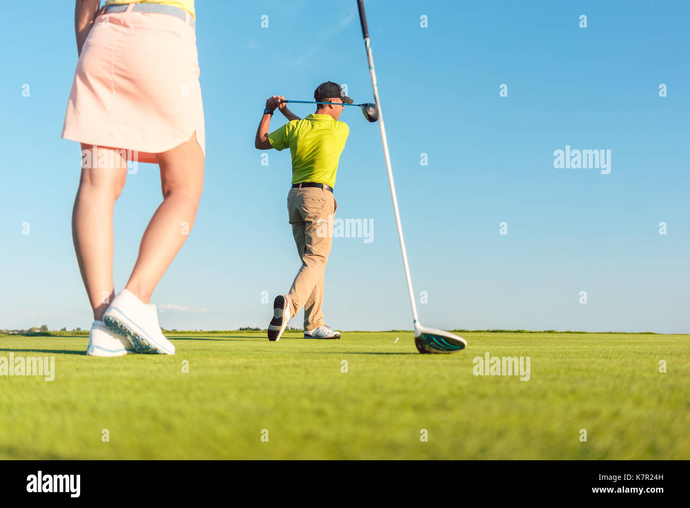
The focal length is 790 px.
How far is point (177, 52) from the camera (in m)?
3.227
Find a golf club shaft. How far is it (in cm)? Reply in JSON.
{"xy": [321, 103], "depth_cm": 459.6}
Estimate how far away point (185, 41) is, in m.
3.268
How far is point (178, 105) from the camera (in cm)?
320.6
